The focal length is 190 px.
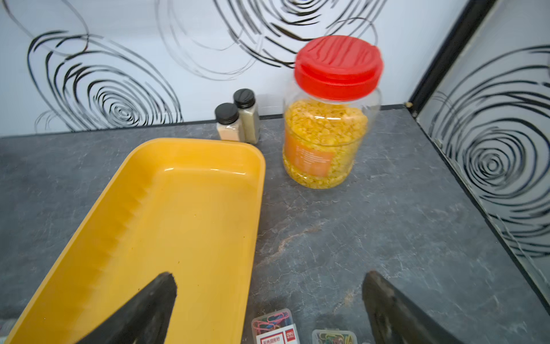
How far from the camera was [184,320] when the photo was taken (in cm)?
26.1

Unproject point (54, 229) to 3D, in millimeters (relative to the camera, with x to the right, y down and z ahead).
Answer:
(-389, 98, 349)

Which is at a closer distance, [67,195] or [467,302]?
[467,302]

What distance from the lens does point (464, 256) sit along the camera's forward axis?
0.954 ft

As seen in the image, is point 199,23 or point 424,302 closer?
point 424,302

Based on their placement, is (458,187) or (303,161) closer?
(303,161)

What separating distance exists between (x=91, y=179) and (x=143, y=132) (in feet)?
0.47

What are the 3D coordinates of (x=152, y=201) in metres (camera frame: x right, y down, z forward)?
(-0.219, 0.052, 0.362)

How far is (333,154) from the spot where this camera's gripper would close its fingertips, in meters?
0.22

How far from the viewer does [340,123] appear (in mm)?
260

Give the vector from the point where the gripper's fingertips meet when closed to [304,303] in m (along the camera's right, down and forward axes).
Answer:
(0.049, 0.121, 0.174)

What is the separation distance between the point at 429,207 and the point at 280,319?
0.30 metres

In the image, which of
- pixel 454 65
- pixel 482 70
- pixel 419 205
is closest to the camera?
pixel 419 205

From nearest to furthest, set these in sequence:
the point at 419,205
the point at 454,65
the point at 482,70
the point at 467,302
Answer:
the point at 467,302 → the point at 419,205 → the point at 482,70 → the point at 454,65

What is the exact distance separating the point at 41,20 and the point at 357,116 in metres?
0.58

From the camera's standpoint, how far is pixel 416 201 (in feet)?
1.13

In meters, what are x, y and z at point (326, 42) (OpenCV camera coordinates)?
(0.076, -0.159, 0.254)

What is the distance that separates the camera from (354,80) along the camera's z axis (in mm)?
215

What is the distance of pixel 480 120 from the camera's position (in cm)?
37.3

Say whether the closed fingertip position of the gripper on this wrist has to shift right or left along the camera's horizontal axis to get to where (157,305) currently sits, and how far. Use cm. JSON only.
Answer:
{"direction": "left", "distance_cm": 4.8}

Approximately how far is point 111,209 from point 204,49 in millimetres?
331

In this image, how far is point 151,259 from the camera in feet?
1.00

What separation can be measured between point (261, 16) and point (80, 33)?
354 millimetres

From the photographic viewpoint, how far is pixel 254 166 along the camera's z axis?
1.168 ft

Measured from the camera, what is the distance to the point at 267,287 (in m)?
0.28

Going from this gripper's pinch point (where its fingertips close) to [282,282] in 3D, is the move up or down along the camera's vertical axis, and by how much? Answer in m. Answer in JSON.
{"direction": "down", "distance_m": 0.102}

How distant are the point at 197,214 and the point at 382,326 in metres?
0.32
